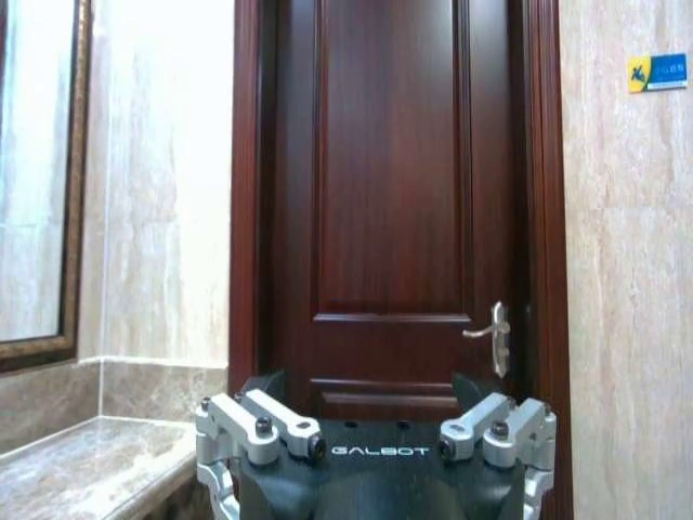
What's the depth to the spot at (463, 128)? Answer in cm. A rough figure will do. The depth is 99 centimeters.
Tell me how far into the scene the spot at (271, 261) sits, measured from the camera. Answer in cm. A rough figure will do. 102 centimeters from the camera.
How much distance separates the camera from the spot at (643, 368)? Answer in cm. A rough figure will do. Its depth is about 81 centimeters.
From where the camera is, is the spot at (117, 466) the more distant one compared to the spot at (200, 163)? nope
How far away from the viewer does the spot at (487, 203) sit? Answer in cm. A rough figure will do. Roughly 97 centimeters from the viewpoint.
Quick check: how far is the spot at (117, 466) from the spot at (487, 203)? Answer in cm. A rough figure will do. That's roughly 99 centimeters.
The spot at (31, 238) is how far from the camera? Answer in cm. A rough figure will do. 102 centimeters.
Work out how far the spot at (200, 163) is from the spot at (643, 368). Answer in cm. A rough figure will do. 119 centimeters or so.
